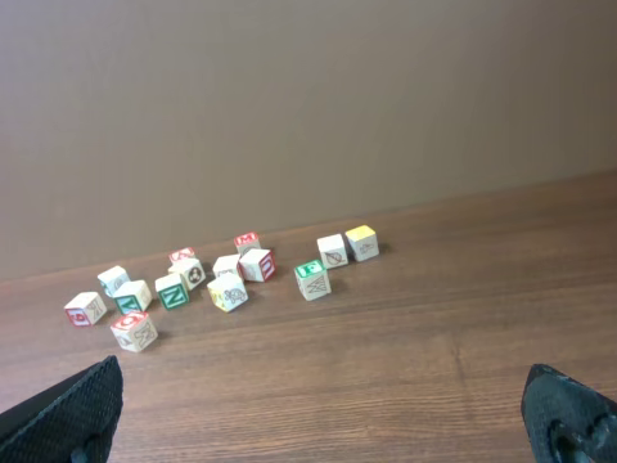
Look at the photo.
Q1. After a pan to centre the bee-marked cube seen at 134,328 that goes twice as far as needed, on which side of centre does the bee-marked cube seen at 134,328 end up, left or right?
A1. right

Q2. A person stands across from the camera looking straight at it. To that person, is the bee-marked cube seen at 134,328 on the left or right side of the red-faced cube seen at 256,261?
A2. right

